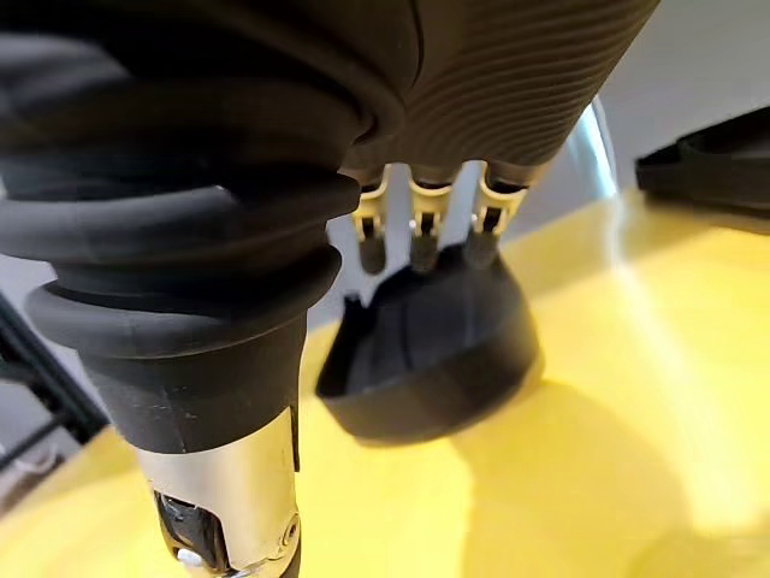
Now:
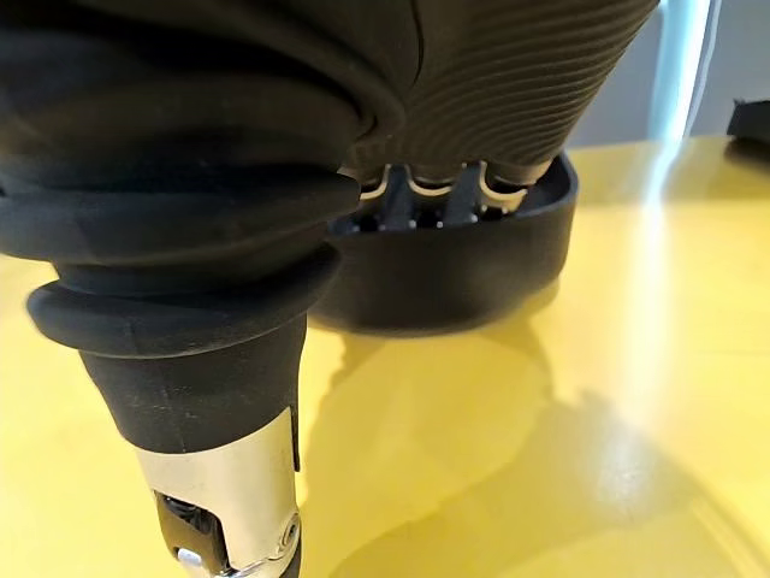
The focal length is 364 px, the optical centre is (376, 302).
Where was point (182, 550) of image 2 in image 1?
on the gripper
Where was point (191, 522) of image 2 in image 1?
on the gripper
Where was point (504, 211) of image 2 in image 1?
on the gripper
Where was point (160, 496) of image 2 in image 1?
on the gripper
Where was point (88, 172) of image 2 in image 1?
on the gripper
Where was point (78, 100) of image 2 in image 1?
on the gripper
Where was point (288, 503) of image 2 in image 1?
on the gripper
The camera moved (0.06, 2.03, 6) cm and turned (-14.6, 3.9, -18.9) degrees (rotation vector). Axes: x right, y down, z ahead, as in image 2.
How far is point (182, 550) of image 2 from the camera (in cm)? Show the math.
In image 1: it moves with the camera, so can't triangulate
Estimated depth ≈ 7.4 cm
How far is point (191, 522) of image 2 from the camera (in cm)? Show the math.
In image 1: it moves with the camera, so can't triangulate
Estimated depth ≈ 7.1 cm
